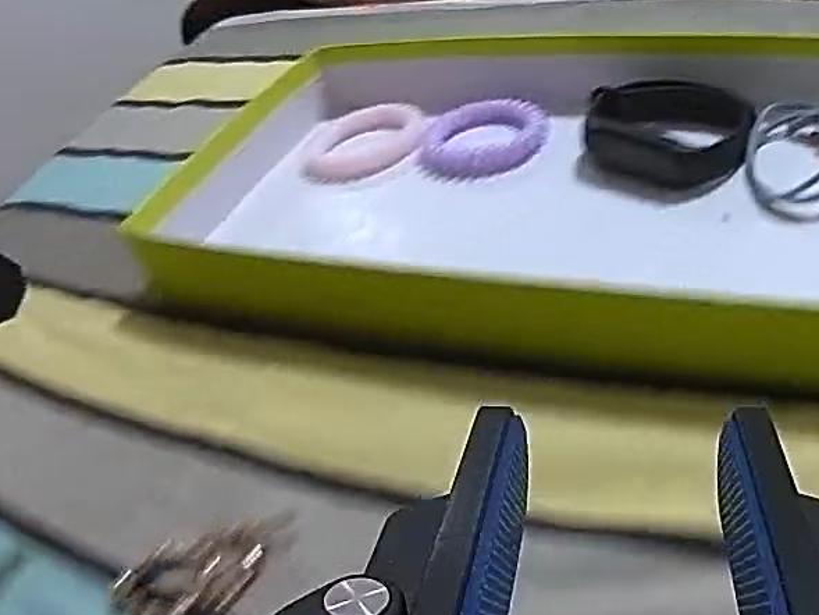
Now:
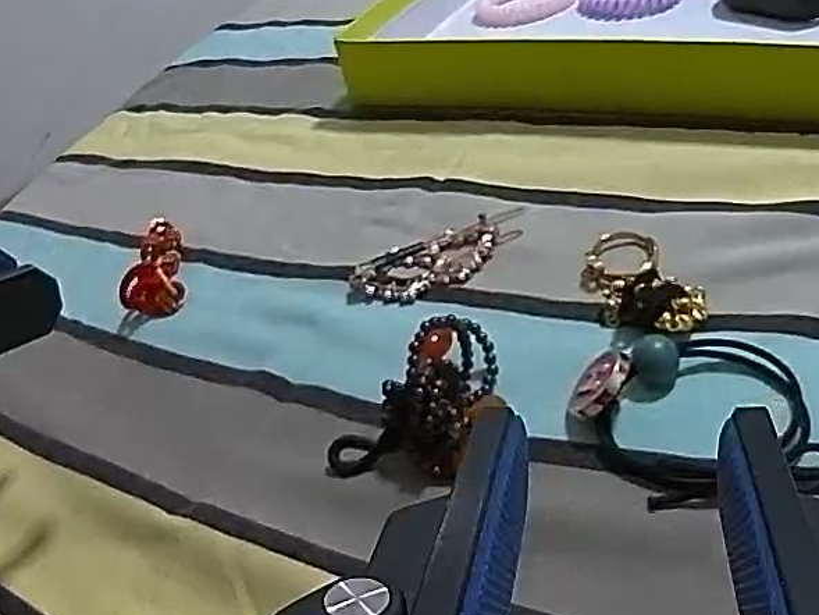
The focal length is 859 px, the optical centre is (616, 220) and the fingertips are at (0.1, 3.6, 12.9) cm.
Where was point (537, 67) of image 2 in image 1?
[336, 284]
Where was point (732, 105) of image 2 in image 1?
[574, 345]
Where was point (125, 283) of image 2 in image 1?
out of view
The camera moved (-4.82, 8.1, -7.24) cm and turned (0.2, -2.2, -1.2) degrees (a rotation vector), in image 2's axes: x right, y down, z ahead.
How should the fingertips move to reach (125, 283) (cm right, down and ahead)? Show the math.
Match in image 1: out of view, so can't triangulate
Estimated depth ≈ 27.7 cm
Right of the camera ≈ -18.0 cm
Down from the camera ≈ 2.3 cm
From the fingertips = (right, down, depth) − fingertips = (-18.0, 2.3, 27.7) − (0.1, 3.6, 12.9) = (-18.1, -1.3, 14.8) cm
Is that point where the fingertips would close? no
